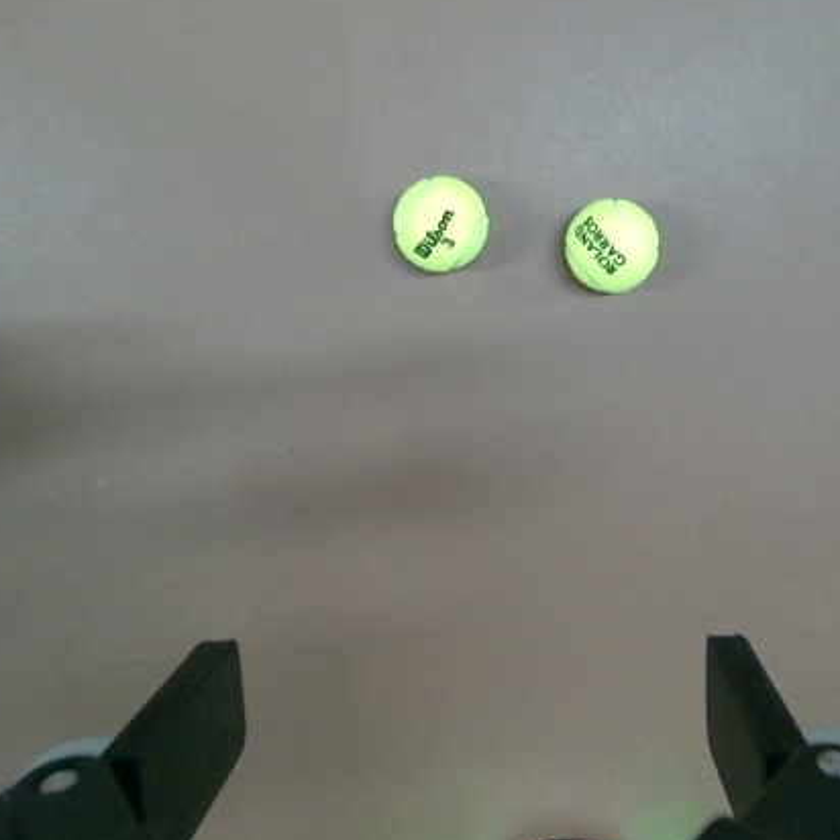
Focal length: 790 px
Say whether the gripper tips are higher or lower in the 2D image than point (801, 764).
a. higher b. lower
a
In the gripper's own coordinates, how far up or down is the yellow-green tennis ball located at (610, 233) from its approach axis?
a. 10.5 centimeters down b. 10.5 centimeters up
b
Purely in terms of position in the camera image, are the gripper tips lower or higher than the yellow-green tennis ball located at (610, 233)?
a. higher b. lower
b
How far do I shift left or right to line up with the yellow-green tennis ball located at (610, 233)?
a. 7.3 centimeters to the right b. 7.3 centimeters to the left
a
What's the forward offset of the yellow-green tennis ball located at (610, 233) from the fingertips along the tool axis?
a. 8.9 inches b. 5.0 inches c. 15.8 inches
c
